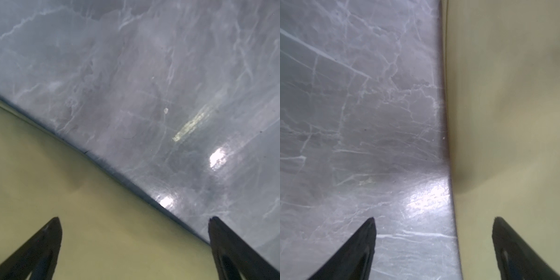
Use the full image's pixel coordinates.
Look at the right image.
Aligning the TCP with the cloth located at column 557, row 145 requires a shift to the right.
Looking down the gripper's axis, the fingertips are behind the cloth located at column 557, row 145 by 4.8 centimetres.
